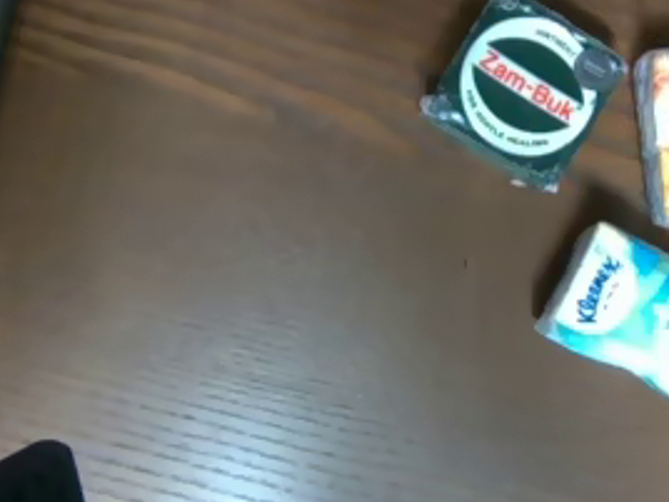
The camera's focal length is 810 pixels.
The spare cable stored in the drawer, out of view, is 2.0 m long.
[request] How far is the spot at (525, 91) from where the picture was taken? In millimetres, please.
[reply] 313 mm
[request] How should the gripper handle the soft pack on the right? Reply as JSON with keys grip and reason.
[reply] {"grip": "gentle", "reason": "the soft pack can be crushed easily"}
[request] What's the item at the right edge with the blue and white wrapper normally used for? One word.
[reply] Wiping
[request] Is point (225, 300) less than 560 mm away from where the picture was taken? (Y/N)
[reply] Y
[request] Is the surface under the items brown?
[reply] Yes, the surface is brown.
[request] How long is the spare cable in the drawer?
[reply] The spare cable is 2.0 m long.
